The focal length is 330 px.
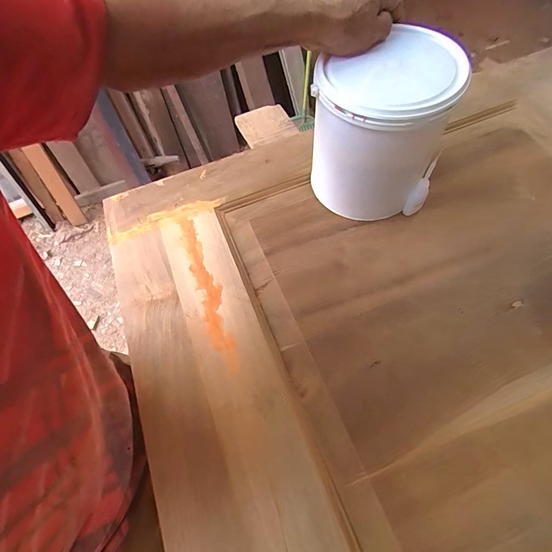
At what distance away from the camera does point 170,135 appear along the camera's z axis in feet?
5.284

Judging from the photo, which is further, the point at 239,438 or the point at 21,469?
the point at 239,438

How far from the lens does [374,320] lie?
45.8cm

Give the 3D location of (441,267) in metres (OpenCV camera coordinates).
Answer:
(0.242, -0.012, 0.488)

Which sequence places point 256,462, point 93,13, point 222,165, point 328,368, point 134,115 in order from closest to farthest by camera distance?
point 93,13, point 256,462, point 328,368, point 222,165, point 134,115

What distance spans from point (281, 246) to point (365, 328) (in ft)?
0.590

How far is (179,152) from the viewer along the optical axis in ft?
5.434

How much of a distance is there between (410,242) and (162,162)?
4.576ft

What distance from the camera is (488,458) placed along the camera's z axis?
0.375 meters

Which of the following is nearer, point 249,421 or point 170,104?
point 249,421

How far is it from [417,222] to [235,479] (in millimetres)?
445

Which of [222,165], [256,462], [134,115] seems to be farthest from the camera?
[134,115]

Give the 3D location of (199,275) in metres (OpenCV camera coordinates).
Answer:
(-0.117, -0.001, 0.506)

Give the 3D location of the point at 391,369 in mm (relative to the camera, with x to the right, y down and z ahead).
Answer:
(148, 120, 426)

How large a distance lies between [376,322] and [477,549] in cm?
25.5

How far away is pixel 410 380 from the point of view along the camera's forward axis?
0.418 metres

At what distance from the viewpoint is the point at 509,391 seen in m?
0.406

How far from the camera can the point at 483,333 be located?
1.442 ft

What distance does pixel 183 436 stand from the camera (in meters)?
0.409

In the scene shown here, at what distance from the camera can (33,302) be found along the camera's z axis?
0.854 feet

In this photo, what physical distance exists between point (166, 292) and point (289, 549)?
1.137 feet

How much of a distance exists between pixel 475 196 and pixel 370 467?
0.459m

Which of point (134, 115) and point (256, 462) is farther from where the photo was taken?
point (134, 115)
